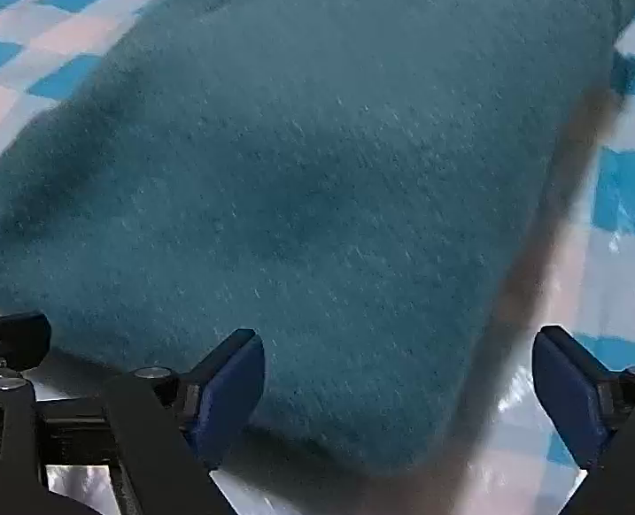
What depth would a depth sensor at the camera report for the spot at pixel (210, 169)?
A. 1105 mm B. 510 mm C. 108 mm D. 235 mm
D.
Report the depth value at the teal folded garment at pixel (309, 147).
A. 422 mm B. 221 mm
B.
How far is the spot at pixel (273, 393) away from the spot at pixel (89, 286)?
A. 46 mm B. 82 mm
B.
